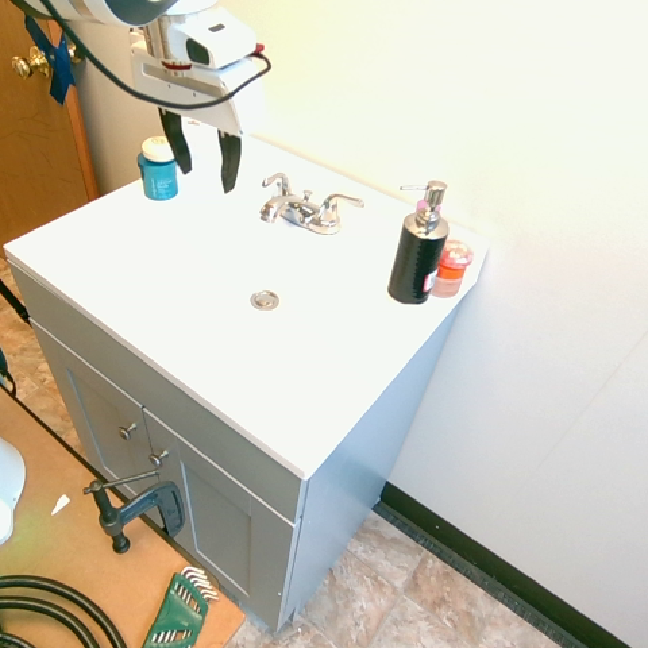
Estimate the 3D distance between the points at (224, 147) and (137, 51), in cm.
16.1
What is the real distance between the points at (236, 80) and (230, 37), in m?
0.042
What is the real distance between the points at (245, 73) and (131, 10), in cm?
13.5
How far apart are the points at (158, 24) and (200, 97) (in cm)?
8.7
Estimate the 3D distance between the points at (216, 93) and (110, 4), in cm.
15.0
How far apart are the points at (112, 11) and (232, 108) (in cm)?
15.4
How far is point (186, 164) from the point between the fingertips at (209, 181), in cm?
4.3
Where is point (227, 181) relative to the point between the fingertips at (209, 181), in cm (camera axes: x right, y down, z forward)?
2.8, 1.2, -4.5
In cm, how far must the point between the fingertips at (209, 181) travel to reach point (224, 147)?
8.7
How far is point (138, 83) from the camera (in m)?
0.694
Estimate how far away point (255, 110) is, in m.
0.608
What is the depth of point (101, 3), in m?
0.487
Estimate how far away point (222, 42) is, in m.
0.555
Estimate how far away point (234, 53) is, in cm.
56.9
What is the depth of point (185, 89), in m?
0.637
